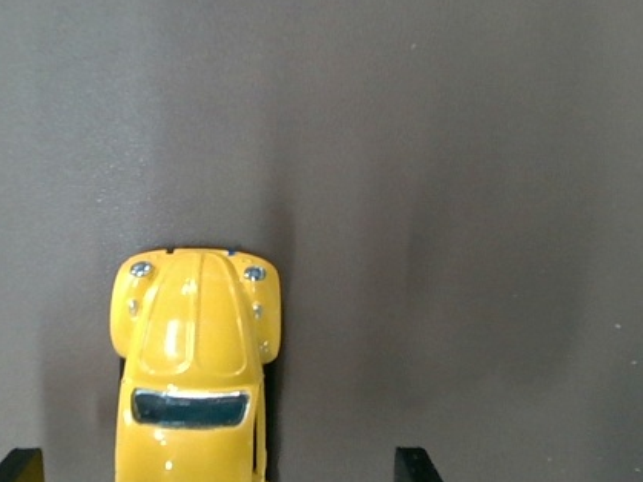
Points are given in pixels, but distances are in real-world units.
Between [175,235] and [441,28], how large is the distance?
0.099 metres

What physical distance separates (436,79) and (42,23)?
116 millimetres

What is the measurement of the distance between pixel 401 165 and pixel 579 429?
0.101 m

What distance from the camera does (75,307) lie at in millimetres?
172

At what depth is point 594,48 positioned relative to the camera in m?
0.184

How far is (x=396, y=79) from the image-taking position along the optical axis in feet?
0.582

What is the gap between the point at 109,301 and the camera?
6.83 inches

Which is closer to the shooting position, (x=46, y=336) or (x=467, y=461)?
(x=46, y=336)

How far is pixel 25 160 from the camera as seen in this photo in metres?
0.165

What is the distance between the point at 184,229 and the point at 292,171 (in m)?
0.036

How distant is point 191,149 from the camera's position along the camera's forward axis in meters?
0.172

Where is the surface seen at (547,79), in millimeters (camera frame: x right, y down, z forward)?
(66, -48, 183)

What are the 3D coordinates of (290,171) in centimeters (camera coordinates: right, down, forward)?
(-0.9, -2.1, 17.6)

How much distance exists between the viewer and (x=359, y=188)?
17.9cm

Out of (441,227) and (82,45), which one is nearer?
(82,45)

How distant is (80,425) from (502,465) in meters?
0.133

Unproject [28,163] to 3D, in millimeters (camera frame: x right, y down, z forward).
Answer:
(-86, -23, 165)

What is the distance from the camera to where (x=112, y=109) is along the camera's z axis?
0.548 feet

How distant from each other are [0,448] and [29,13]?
0.131 meters

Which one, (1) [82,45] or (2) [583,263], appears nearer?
(1) [82,45]

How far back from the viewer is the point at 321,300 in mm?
182
